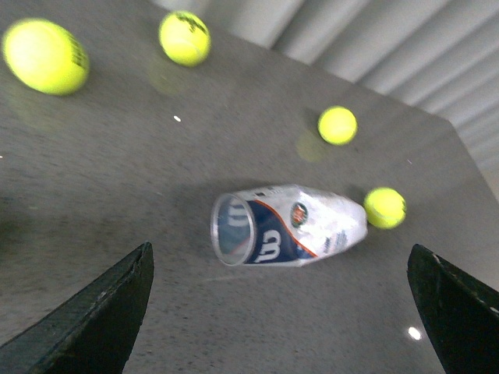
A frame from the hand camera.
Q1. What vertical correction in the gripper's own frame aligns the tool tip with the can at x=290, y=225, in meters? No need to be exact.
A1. 0.14 meters down

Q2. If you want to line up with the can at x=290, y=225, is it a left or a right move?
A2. right

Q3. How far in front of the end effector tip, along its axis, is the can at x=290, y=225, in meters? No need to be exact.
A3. approx. 0.20 meters

